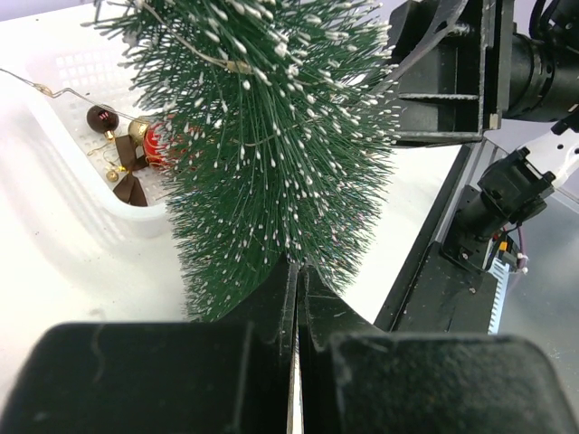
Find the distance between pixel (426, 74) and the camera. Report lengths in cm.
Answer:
approximately 20.5 cm
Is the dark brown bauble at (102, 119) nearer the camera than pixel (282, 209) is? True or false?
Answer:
false
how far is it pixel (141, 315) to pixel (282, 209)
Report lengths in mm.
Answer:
approximately 280 mm
